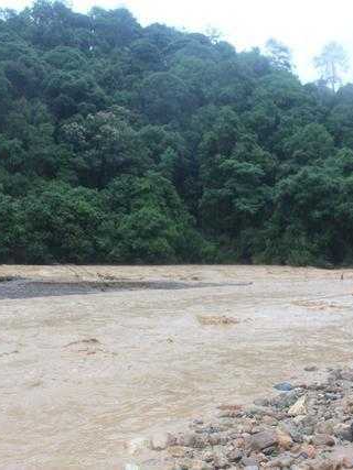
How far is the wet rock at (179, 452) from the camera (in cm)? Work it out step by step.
Opposite edges: (167, 451), (192, 451)
Physical size ≈ 21.5 cm
Apparent size = 192 - 167 = 25 px
Focal length ≈ 570 px
Distance = focal length × physical size / apparent size = 570 × 21.5 / 25 = 490.2 cm
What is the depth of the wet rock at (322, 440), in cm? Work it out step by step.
Opposite edges: (312, 439), (336, 441)
Physical size ≈ 19.6 cm
Apparent size = √((336 - 312)² + (441 - 439)²) = 24 px
Distance = focal length × physical size / apparent size = 570 × 19.6 / 24 = 465.5 cm
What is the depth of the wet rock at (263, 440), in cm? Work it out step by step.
Opposite edges: (250, 445), (275, 435)
Physical size ≈ 22.5 cm
Apparent size = √((275 - 250)² + (445 - 435)²) = 27 px
Distance = focal length × physical size / apparent size = 570 × 22.5 / 27 = 475.0 cm
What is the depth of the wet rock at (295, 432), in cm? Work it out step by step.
Opposite edges: (284, 421), (307, 441)
Physical size ≈ 26.7 cm
Apparent size = √((307 - 284)² + (441 - 421)²) = 30 px
Distance = focal length × physical size / apparent size = 570 × 26.7 / 30 = 507.3 cm
